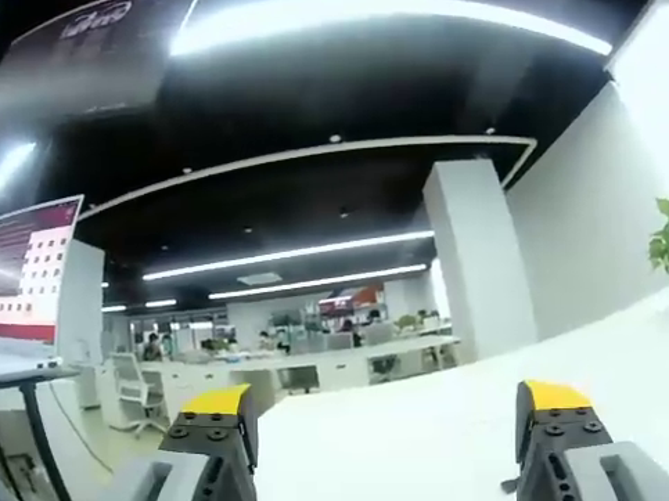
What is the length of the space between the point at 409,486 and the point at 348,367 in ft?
6.985

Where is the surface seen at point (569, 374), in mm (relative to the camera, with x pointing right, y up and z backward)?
(486, -268, -430)

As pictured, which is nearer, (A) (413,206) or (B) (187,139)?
(B) (187,139)

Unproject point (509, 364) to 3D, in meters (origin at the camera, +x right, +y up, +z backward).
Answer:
(0.511, -0.347, -0.718)

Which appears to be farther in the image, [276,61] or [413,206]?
[413,206]

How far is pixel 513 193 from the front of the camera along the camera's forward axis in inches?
117.31

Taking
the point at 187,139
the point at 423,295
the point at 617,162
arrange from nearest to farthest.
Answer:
the point at 617,162
the point at 187,139
the point at 423,295

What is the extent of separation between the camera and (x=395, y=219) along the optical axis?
4042 mm

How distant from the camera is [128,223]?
3314 mm

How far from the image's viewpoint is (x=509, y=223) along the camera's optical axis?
8.924 feet

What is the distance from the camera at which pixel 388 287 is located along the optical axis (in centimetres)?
458.5

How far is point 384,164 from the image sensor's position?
292.6 centimetres

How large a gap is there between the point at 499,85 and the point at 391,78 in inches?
34.59

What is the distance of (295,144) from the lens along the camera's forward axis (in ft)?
8.181

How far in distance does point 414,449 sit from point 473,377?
0.446 meters

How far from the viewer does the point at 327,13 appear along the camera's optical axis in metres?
1.233

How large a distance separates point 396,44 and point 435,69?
0.374 m

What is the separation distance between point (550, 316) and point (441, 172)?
197.7 centimetres

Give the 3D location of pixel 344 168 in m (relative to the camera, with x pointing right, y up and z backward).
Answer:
(0.087, 0.850, -2.960)

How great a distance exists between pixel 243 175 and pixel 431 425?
289.7 cm

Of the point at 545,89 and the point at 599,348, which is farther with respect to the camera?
the point at 545,89

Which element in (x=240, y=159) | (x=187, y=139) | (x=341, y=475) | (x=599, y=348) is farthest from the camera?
(x=240, y=159)

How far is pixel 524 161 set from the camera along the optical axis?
259.8 centimetres
